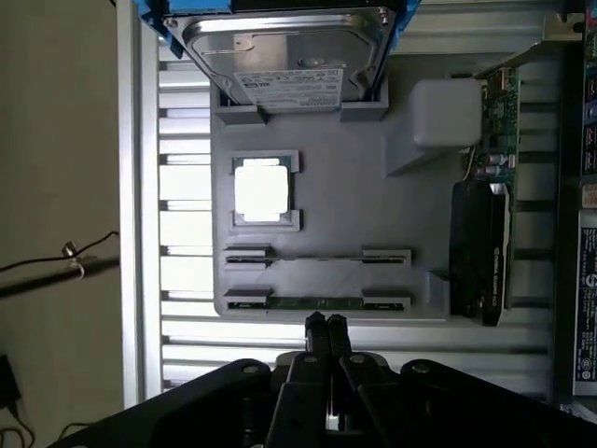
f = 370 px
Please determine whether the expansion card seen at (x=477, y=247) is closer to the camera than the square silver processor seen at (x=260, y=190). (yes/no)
Yes

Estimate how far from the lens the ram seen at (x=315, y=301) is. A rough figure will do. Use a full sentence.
The image puts the ram seen at (x=315, y=301) at a depth of 29 cm.

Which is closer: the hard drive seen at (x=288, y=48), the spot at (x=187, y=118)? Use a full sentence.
Between the hard drive seen at (x=288, y=48) and the spot at (x=187, y=118), the lens is nearest to the hard drive seen at (x=288, y=48).

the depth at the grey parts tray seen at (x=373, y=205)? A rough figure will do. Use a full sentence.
The grey parts tray seen at (x=373, y=205) sits 29 cm from the camera.

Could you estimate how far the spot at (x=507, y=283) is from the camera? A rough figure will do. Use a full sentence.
The spot at (x=507, y=283) lies at roughly 22 cm from the camera.

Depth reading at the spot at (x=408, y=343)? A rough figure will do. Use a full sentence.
Seen from the camera, the spot at (x=408, y=343) lies at a depth of 31 cm.

